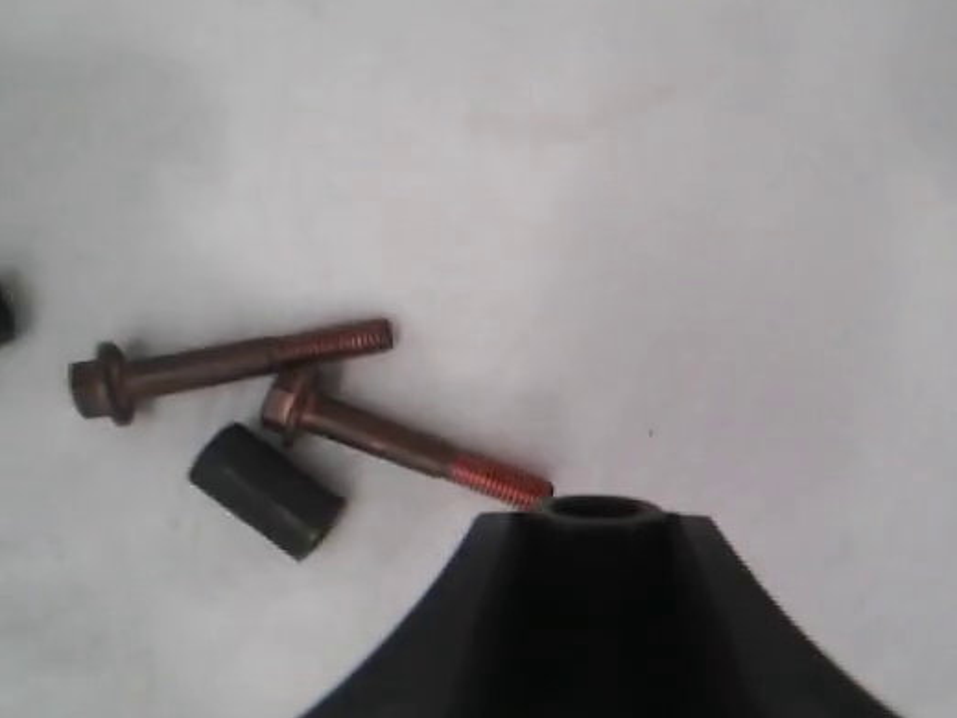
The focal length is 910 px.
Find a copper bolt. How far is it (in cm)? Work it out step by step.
Pixel: (295, 410)
Endpoints: (269, 391), (509, 505)
Span in the image = sqrt((509 - 269)^2 + (505 - 391)^2) = 266 px
Physical span: about 6.1 cm
Distance = focal length * physical span / span in the image = 910 * 6.1 / 266 = 20.9 cm
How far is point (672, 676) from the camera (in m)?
0.104
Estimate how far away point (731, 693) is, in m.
0.077
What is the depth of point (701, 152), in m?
0.233
